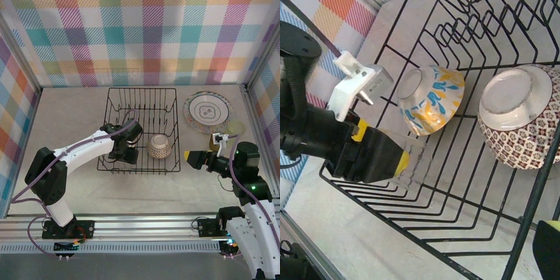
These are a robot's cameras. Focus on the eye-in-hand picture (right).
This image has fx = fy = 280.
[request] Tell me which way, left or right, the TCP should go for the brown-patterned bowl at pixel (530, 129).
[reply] Pretty sure it's right.
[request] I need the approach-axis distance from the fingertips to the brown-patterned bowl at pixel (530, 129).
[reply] That'd be 16.6 centimetres.
